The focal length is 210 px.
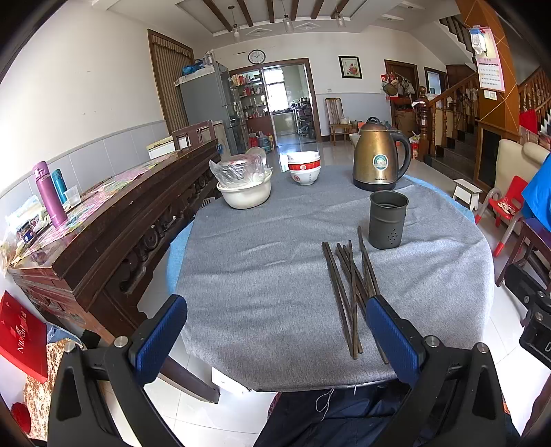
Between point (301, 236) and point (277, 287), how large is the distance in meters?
0.153

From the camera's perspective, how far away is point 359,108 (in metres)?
3.799

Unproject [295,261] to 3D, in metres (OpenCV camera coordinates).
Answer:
(0.040, 0.049, 0.411)

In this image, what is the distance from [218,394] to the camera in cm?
76.2

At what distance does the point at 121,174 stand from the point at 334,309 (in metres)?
1.133

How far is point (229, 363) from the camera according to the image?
0.802 ft

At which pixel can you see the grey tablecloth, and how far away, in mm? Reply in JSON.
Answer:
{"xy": [261, 261], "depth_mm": 431}

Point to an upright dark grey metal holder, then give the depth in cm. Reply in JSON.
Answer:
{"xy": [387, 220], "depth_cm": 35.0}

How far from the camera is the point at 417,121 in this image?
2382 millimetres

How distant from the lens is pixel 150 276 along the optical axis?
1.501 ft

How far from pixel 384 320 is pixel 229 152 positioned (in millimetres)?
2821

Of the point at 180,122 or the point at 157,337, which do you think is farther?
the point at 180,122

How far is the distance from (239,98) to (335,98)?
6.764 feet

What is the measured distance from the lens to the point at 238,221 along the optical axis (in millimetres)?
589

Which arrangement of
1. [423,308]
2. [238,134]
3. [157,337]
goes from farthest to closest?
[238,134] → [423,308] → [157,337]

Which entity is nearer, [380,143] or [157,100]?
[380,143]

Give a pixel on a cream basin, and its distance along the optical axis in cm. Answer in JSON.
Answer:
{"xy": [244, 191], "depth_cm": 59.8}

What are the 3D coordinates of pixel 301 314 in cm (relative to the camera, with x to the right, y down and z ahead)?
(3.9, 11.9, 30.3)

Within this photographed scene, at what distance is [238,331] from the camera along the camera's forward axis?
29.1 cm

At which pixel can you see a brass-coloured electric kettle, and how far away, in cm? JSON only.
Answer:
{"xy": [379, 157], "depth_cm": 54.7}

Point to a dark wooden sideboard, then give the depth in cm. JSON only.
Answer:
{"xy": [113, 220], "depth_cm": 35.2}

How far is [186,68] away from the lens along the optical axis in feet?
6.634
